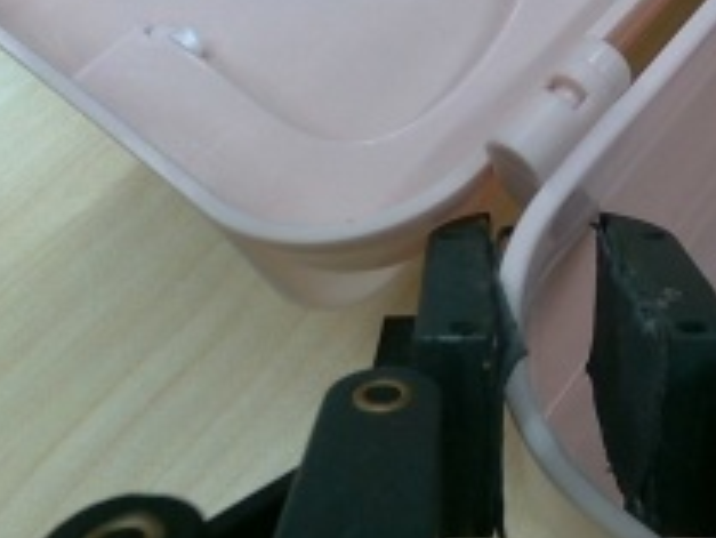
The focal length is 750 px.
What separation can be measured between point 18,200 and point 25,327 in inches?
1.74

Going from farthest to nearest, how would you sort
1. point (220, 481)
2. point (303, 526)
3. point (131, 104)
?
1. point (220, 481)
2. point (131, 104)
3. point (303, 526)

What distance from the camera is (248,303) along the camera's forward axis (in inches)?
9.02

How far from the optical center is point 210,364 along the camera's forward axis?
0.22 metres

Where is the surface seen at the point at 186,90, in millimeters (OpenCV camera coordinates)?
(-25, -26, 114)

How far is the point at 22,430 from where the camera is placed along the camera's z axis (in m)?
0.23

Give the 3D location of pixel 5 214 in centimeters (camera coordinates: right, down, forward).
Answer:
(-10.9, -1.8, 25.6)

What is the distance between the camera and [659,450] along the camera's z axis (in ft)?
0.23

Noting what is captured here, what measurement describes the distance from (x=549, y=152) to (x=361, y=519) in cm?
4.0

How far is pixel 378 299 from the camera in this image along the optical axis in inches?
8.68

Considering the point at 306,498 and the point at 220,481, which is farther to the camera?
the point at 220,481

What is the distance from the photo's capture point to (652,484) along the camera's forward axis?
0.07 m

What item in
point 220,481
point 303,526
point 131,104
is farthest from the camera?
point 220,481

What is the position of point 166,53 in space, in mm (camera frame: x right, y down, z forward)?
(-30, -35, 123)

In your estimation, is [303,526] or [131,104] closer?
[303,526]

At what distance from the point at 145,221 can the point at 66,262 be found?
0.03 meters

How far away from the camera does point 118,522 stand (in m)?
0.06

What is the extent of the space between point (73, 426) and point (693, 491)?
0.621 feet

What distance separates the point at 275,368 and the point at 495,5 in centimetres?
12.9

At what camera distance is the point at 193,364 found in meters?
0.22

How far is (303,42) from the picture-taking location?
0.438 ft

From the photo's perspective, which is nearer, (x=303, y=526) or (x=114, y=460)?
(x=303, y=526)
